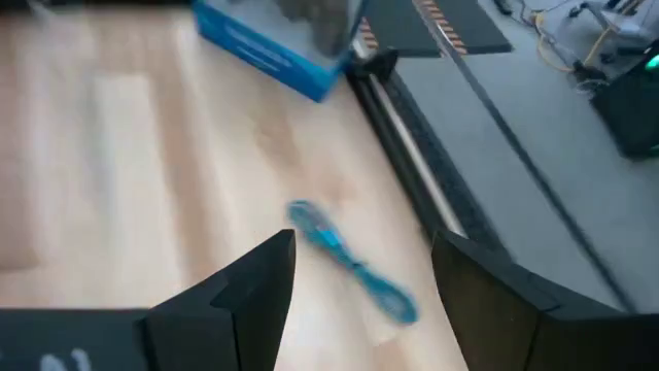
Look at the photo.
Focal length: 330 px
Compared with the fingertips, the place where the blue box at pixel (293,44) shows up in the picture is higher.
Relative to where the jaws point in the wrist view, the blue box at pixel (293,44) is 7 cm up.
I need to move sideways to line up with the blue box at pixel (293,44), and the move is 5 cm left.
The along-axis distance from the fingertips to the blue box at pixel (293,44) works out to 29 cm.
